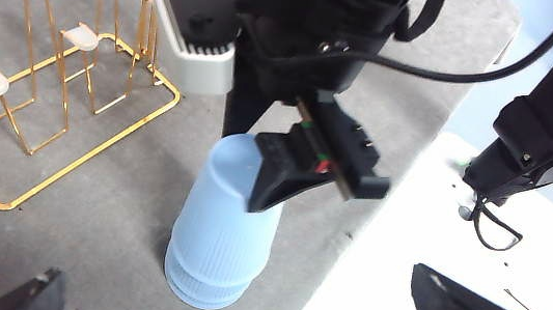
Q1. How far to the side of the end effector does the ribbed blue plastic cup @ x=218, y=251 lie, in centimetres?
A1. left by 1.6

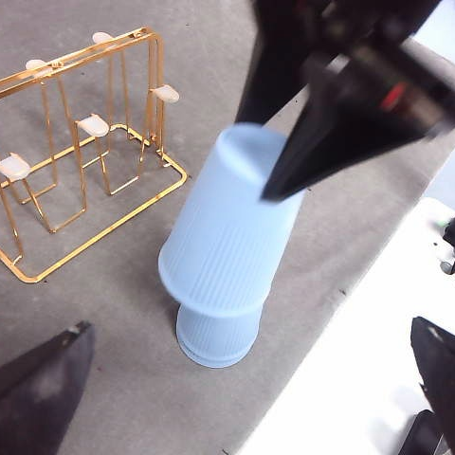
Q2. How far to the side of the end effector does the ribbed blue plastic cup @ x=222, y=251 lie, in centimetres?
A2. left by 2.1

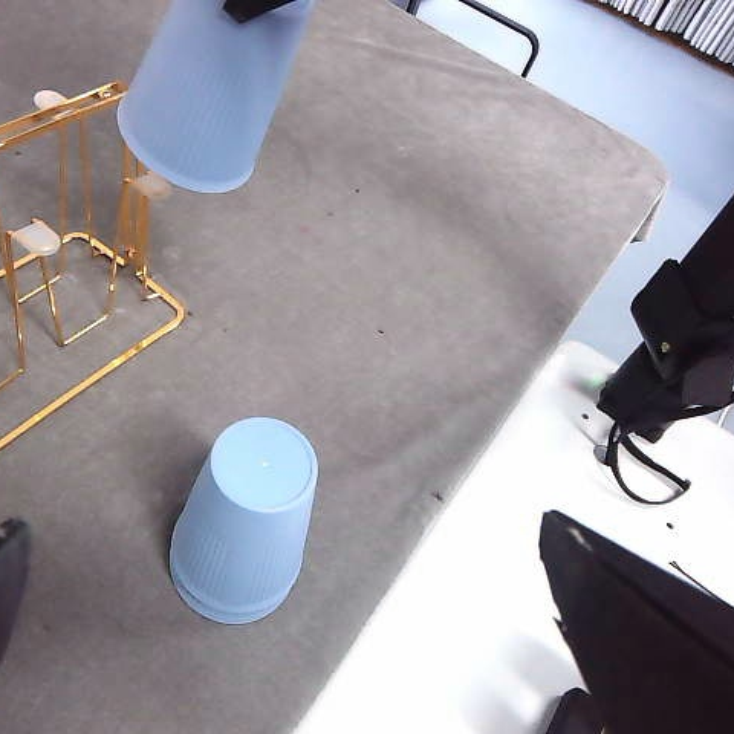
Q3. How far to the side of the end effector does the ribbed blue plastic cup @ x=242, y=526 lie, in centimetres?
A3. left by 2.4

